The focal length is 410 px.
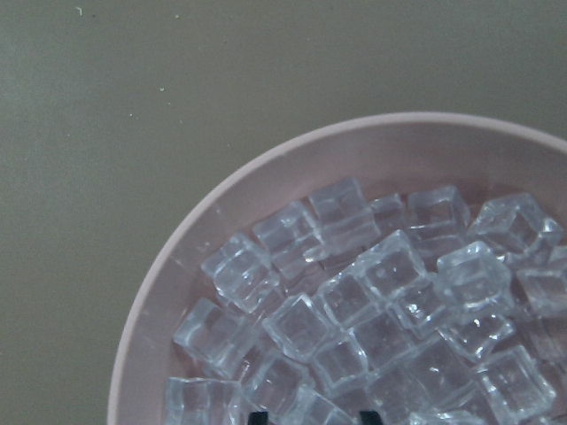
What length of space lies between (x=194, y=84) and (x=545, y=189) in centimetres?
19.7

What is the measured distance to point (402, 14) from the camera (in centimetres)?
24.2

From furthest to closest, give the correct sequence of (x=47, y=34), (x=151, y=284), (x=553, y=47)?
(x=47, y=34) → (x=553, y=47) → (x=151, y=284)

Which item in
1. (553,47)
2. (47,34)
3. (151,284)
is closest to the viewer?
(151,284)

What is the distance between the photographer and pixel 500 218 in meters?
0.16

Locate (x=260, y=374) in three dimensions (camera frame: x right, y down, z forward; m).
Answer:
(-0.010, 0.066, 0.170)

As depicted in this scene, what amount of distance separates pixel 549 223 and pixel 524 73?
0.369 feet

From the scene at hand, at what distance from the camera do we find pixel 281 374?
6.75 inches

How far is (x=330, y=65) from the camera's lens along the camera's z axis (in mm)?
244

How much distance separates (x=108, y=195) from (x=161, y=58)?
3.62 inches

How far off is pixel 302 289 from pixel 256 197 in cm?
4.8

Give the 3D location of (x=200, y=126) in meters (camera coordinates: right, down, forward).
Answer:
(-0.051, -0.054, 0.251)

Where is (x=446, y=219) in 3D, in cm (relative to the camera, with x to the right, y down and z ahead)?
(6.7, 0.2, 17.0)

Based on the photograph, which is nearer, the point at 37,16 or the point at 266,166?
the point at 266,166

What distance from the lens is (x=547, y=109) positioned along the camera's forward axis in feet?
0.73

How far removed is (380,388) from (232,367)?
0.202 ft

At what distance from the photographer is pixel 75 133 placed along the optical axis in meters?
0.26

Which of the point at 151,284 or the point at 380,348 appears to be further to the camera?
the point at 380,348

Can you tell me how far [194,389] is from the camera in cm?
15.7

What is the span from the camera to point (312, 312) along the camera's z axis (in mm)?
174

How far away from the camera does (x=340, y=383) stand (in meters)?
0.17

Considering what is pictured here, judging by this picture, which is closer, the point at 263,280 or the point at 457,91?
the point at 263,280

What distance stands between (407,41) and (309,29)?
5.8cm
